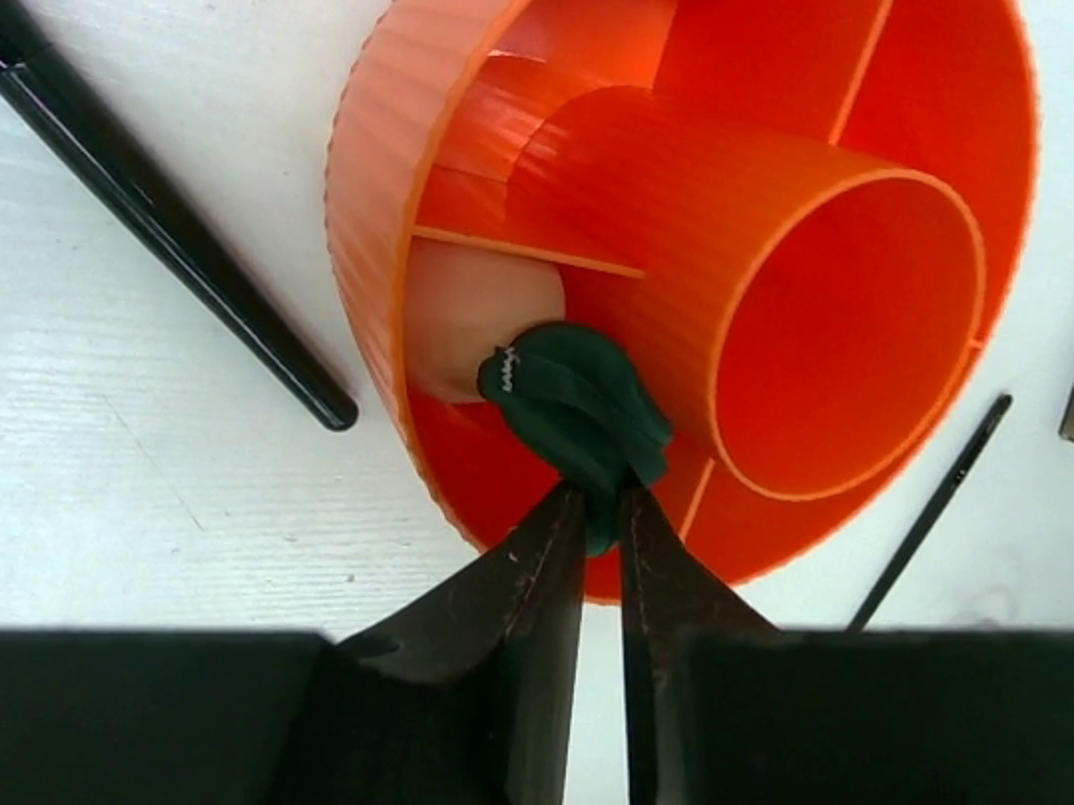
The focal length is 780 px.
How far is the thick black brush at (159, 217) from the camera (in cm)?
17.2
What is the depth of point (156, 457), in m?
0.20
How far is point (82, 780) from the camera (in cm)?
3.0
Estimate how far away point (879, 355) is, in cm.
16.0
